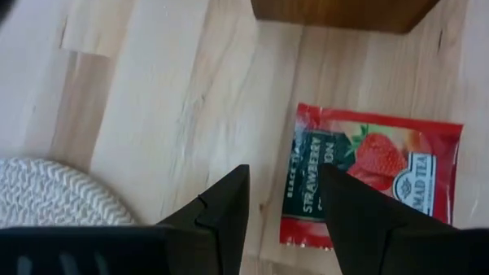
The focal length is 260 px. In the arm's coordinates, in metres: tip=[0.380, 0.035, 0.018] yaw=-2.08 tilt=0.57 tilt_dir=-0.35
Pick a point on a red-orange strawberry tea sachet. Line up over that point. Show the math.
Red-orange strawberry tea sachet: at (393, 151)
Going straight down, the gripper lands at: (286, 178)
Gap right in the picture ~ 0.049 m
Gap up in the picture ~ 0.013 m
Picture right, in the arm's axes = (cos(yaw), sin(yaw)) = (cos(-2.08), sin(-2.08)) = (-0.487, -0.873)
Picture up, in the arm's axes = (-sin(yaw), cos(yaw)) = (0.873, -0.487)
Move = gap right * picture right + gap up * picture up = 0.049 * (-0.487, -0.873) + 0.013 * (0.873, -0.487) = (-0.013, -0.049) m
Goal = tip + move = (0.380, 0.035) + (-0.013, -0.049) = (0.367, -0.014) m
Distance to move = sqrt((-0.013)**2 + (-0.049)**2) = 0.051 m
Already lined up (within 0.02 m)? 0.051 >= 0.02, so no
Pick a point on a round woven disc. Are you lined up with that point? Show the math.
Round woven disc: at (51, 196)
Going straight down, the gripper lands at: (286, 178)
Gap right in the picture ~ -0.120 m
Gap up in the picture ~ -0.009 m
Picture right, in the arm's axes = (cos(yaw), sin(yaw)) = (cos(-2.08), sin(-2.08)) = (-0.487, -0.873)
Picture up, in the arm's axes = (-sin(yaw), cos(yaw)) = (0.873, -0.487)
Move = gap right * picture right + gap up * picture up = -0.120 * (-0.487, -0.873) + (-0.009) * (0.873, -0.487) = (0.051, 0.109) m
Goal = tip + move = (0.380, 0.035) + (0.051, 0.109) = (0.431, 0.144) m
Distance to move = sqrt(0.051**2 + 0.109**2) = 0.120 m
Lined up (within 0.02 m)? 0.120 >= 0.02, so no
